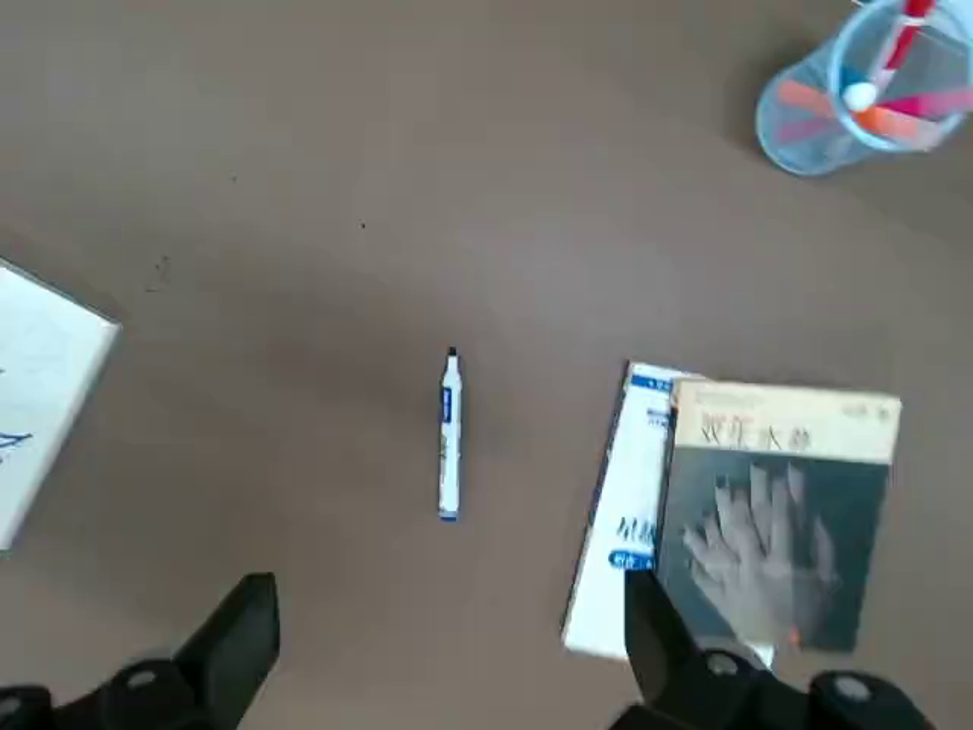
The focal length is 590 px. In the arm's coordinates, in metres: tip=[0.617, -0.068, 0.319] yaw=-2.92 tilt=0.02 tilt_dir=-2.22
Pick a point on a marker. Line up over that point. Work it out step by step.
Marker: pixel (450, 391)
Spot straight below the gripper: (474, 395)
Error right in the image ≈ -0.019 m
Error up in the image ≈ 0.004 m
Image right, in the arm's axes = (cos(yaw), sin(yaw)) = (cos(-2.92), sin(-2.92)) = (-0.976, -0.220)
Image up, in the arm's axes = (-sin(yaw), cos(yaw)) = (0.220, -0.976)
Move = error right * image right + error up * image up = -0.019 * (-0.976, -0.220) + 0.004 * (0.220, -0.976) = (0.019, 0.000) m
New position = tip + move = (0.617, -0.068) + (0.019, 0.000) = (0.636, -0.068) m
Length of the move = sqrt(0.019^2 + 0.000^2) = 0.019 m
Already lined up (within 0.02 m)? 0.019 < 0.02, so yes
